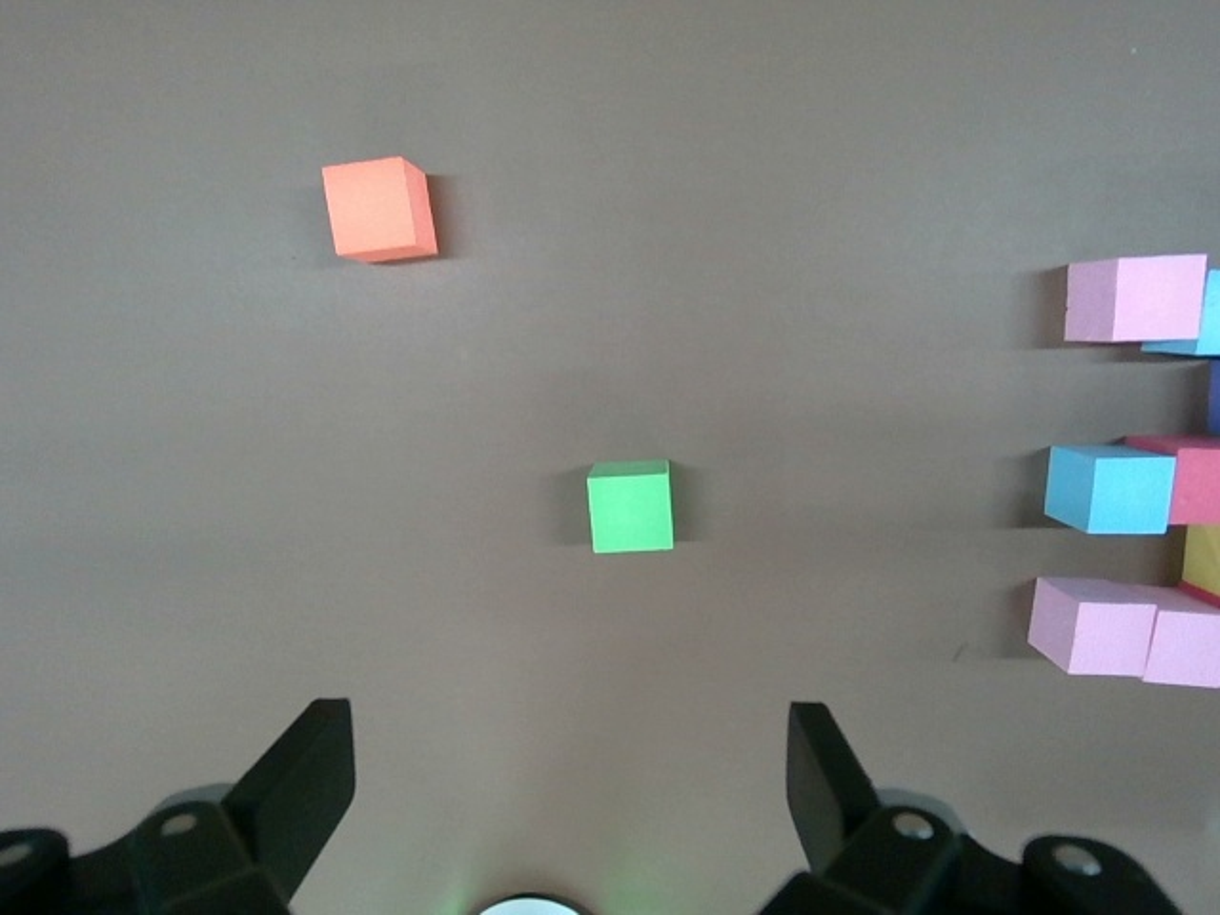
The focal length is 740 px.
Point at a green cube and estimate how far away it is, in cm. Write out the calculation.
Pixel: (630, 504)
Opposite edges: (627, 463), (633, 552)
Size in pixels = √((633 − 627)² + (552 − 463)²) = 89 px
True size ≈ 7.0 cm
Distance = focal length × true size ÷ size in pixels = 740 × 7.0 ÷ 89 = 58.2 cm
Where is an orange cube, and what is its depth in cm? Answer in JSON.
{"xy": [378, 210], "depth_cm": 52.9}
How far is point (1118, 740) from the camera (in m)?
0.66
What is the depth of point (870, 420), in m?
0.61
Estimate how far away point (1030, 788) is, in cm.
66.8
